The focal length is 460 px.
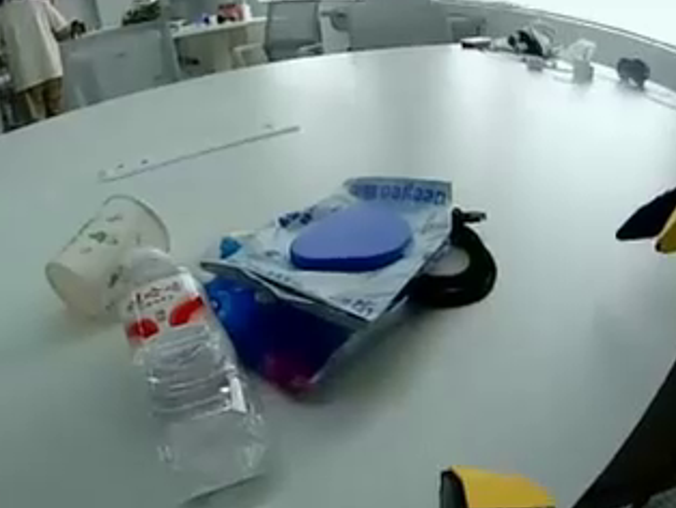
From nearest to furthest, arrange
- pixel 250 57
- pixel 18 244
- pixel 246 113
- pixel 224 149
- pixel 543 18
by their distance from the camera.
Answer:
pixel 18 244 < pixel 224 149 < pixel 246 113 < pixel 543 18 < pixel 250 57

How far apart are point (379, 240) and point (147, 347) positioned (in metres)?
0.168

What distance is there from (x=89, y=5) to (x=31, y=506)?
6.339 meters

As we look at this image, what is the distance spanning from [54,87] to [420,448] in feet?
9.537

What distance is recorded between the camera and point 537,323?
30.3 centimetres

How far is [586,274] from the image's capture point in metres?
0.352

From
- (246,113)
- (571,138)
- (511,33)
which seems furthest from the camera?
(511,33)

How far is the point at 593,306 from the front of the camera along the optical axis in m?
0.318

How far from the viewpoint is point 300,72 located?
1075 mm

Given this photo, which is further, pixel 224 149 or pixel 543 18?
pixel 543 18

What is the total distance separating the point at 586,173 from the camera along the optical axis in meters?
0.537

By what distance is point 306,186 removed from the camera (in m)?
0.487

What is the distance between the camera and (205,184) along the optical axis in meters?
0.503

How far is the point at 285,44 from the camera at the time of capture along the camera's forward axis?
3.038 meters

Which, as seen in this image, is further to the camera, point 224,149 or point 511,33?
point 511,33

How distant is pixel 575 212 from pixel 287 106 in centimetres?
52.3

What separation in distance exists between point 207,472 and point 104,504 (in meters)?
0.057

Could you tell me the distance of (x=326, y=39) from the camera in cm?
317.8

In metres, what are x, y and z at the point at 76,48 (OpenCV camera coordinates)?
(-0.964, -0.837, 1.434)

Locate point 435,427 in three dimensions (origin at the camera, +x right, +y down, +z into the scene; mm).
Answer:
(57, 92, 233)

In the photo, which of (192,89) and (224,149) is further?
(192,89)

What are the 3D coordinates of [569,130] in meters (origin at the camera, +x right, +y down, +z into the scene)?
(0.412, -0.210, 0.695)

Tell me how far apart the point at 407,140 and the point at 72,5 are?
614.8cm
